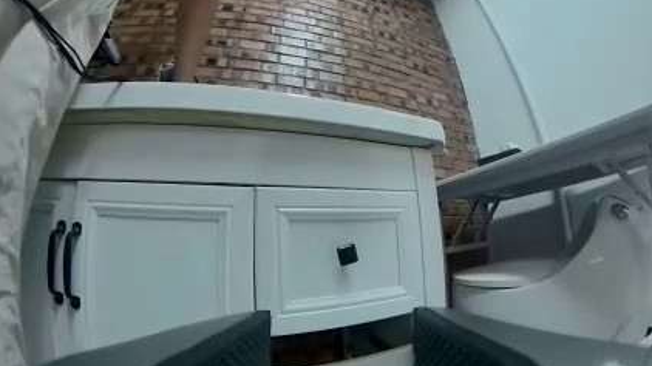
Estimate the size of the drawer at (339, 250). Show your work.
True span ≈ 21.2 cm
Opposite edges: (339, 190), (339, 326)
Span in pixels = 326 - 190 = 136 px
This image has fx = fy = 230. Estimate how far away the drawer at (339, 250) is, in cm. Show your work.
Depth = focal length * true span / span in pixels = 230 * 21.2 / 136 = 35.9 cm
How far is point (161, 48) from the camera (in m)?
0.761
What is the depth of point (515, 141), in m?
0.969
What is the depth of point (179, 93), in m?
0.288
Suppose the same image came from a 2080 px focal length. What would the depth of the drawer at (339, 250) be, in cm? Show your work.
Depth = focal length * true span / span in pixels = 2080 * 21.2 / 136 = 324.2 cm
